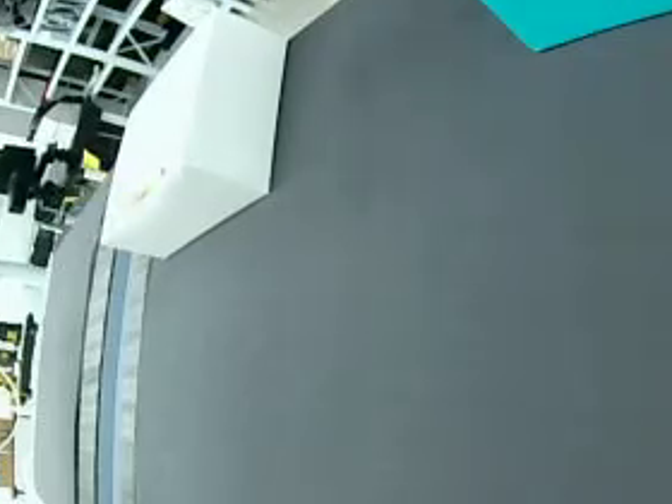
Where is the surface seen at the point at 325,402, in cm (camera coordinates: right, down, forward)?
(-1.2, 15.7, 51.4)

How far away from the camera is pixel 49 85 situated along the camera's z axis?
4.115 metres

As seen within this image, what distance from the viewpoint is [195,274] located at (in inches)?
33.26

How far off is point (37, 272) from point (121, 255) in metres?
2.794

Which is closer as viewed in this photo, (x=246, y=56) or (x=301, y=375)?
(x=301, y=375)

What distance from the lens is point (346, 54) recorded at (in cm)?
66.7

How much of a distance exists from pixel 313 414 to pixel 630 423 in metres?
0.338

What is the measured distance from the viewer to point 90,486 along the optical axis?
1203mm

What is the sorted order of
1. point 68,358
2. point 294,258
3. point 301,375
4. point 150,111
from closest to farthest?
point 301,375 < point 294,258 < point 150,111 < point 68,358

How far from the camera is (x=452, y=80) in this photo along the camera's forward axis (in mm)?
498

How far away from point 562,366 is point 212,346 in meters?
0.542

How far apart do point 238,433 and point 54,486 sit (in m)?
1.577

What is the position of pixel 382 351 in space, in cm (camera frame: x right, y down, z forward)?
(4.4, 9.4, 47.1)

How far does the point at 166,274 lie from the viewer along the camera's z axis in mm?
957

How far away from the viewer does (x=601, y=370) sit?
308 millimetres

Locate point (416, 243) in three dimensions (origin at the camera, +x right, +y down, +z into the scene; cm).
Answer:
(7.5, -0.9, 47.6)

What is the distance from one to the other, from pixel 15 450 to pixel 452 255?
456.0 centimetres

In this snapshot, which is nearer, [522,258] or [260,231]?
[522,258]

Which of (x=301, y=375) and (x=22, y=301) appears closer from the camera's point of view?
(x=301, y=375)

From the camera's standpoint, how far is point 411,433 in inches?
16.47

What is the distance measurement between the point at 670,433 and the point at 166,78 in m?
0.869

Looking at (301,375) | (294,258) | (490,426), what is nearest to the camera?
(490,426)

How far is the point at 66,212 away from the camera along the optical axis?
353.8cm
